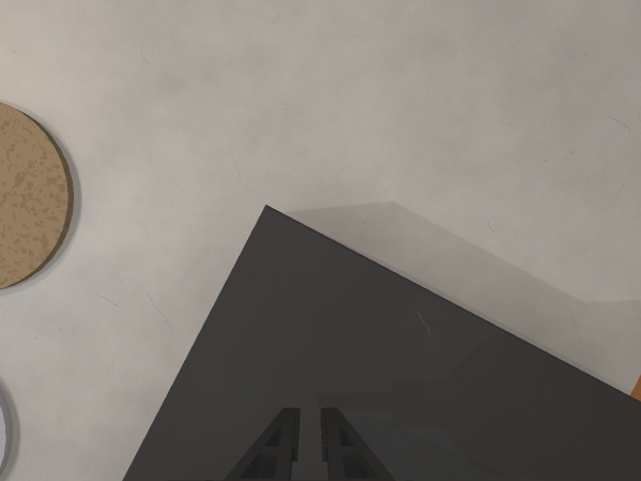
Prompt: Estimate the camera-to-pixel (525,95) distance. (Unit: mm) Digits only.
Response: 167

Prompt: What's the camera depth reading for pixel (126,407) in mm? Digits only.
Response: 166

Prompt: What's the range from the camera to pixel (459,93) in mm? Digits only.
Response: 166

